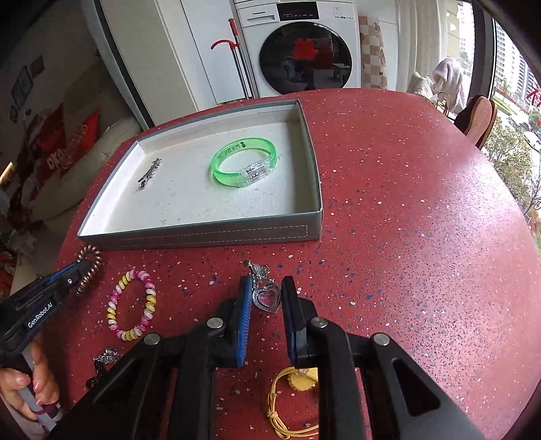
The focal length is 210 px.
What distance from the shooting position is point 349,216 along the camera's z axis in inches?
6.83

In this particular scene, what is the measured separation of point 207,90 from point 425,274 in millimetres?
1256

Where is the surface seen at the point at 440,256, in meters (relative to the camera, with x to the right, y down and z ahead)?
(0.153, 0.022, 0.132)

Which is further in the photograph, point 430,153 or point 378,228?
point 430,153

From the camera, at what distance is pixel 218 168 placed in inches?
9.35

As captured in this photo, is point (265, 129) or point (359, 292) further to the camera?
point (265, 129)

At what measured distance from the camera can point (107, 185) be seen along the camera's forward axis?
245mm

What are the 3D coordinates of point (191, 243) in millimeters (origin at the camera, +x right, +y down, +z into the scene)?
(-65, 11, 180)

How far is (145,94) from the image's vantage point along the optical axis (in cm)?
72.1

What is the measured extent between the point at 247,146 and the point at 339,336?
0.237 metres

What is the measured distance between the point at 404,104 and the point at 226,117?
0.338 meters

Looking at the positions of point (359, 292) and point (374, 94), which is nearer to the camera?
point (359, 292)

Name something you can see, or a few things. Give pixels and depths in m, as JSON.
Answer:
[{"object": "pale yellow charm", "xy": [302, 381], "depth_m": 0.104}]

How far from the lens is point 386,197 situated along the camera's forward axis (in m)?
0.176

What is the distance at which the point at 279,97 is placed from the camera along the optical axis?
0.354 metres

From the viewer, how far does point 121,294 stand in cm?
17.2

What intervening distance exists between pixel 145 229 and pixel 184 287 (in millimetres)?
61

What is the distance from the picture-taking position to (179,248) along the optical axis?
0.190 meters
